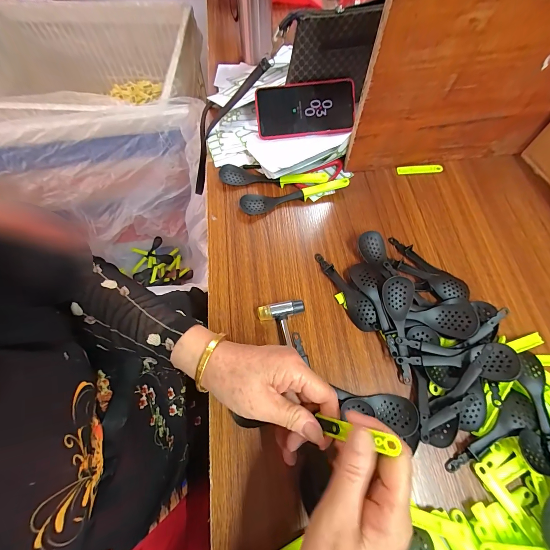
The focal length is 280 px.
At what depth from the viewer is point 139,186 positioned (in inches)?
37.41

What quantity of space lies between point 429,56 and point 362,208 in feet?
0.65

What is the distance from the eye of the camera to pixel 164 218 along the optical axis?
101.1cm

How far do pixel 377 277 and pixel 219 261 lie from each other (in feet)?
0.72

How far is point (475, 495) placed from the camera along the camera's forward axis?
299mm

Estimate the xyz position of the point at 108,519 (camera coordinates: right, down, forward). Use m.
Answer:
(-0.183, 0.269, 0.306)

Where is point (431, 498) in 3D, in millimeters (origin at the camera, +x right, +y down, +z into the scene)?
(167, 238, 296)

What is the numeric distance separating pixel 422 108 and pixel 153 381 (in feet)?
1.79

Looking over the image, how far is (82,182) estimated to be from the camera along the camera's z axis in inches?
36.44

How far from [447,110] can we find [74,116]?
101.0 centimetres

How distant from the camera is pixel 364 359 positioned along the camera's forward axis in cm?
35.4

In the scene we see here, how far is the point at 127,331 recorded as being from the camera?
0.929 ft

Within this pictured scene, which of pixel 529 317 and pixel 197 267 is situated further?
pixel 197 267

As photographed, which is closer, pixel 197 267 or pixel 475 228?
pixel 475 228

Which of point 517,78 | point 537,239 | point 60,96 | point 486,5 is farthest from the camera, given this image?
point 60,96

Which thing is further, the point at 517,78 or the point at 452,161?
the point at 452,161

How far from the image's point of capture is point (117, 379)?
0.36 meters

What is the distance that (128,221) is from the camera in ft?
3.12

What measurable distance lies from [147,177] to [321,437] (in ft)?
3.15

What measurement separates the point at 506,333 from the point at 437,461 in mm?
188

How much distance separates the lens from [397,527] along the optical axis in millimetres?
186

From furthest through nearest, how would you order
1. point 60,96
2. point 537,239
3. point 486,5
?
1. point 60,96
2. point 537,239
3. point 486,5

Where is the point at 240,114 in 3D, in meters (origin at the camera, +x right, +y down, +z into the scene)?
(-0.064, -0.303, 0.523)
